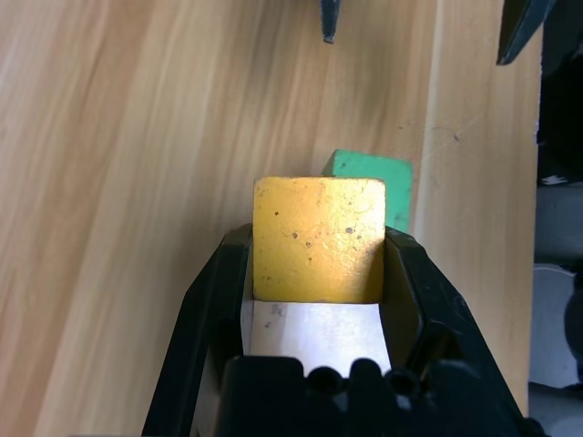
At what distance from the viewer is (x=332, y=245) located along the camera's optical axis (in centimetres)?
10.8

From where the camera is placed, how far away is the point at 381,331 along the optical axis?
0.776 ft

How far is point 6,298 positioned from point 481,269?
31.2cm

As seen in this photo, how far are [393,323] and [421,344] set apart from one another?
0.02 metres

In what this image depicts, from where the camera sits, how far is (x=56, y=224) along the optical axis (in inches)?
9.24

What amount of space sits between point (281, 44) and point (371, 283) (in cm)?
22.5

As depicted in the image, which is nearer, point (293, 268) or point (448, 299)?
point (448, 299)

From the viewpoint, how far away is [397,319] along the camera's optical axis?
92 millimetres

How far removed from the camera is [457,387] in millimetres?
60

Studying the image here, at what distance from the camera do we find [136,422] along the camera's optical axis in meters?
0.22

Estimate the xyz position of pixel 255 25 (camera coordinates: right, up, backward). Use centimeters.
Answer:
(-2.8, 14.9, -27.2)

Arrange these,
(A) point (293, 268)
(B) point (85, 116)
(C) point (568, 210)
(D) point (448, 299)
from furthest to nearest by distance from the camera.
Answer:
(C) point (568, 210) > (B) point (85, 116) > (A) point (293, 268) > (D) point (448, 299)

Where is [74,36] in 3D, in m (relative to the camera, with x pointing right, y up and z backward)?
(-0.159, 0.135, -0.261)

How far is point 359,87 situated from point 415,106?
45 millimetres

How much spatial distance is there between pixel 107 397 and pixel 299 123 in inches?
8.60

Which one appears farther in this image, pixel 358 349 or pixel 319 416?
pixel 358 349

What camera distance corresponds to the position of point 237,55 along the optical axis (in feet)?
0.87

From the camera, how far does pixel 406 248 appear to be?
99 millimetres

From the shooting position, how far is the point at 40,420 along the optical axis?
0.21 m

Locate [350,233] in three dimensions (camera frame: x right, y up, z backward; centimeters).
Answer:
(1.8, -0.4, -10.8)

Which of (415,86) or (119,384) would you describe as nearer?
(119,384)

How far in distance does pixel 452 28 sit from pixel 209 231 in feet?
0.81

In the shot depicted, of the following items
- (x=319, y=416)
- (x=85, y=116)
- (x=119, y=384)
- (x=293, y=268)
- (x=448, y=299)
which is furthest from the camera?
(x=85, y=116)
